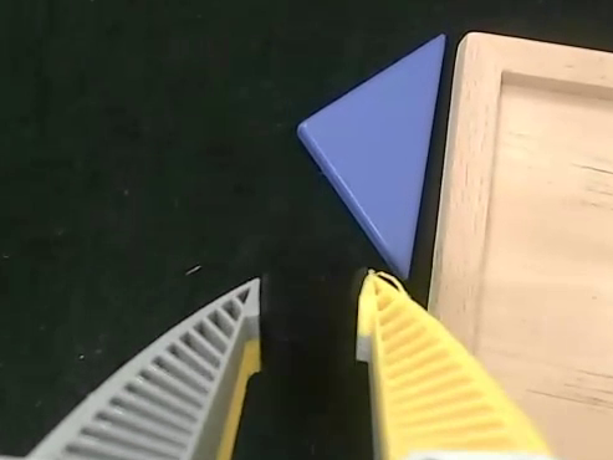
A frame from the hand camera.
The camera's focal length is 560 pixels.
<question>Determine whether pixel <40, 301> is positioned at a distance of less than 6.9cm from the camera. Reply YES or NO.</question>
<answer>NO.</answer>
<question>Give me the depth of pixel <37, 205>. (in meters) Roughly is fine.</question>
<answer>0.14m.</answer>
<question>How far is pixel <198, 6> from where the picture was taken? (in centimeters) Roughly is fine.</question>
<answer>It's 15cm away.</answer>
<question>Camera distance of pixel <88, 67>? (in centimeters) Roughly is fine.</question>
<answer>15cm or so.</answer>
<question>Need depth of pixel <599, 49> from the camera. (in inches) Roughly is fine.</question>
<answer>Depth: 6in.</answer>
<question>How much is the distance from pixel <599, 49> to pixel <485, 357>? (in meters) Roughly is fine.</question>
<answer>Just about 0.09m.</answer>
